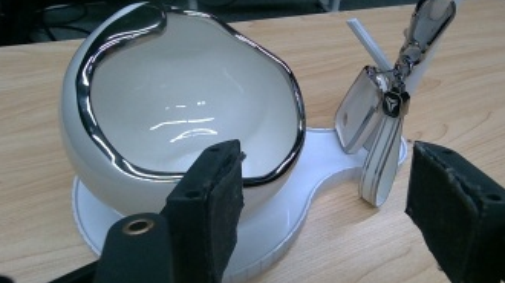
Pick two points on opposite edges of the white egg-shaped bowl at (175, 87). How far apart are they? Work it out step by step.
True span ≈ 12.9 cm
Edges: (60, 109), (303, 109)
Span in pixels = 303 − 60 = 243 px
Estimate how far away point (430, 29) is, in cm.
19.8
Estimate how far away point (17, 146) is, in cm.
25.7
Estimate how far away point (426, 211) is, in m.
0.092
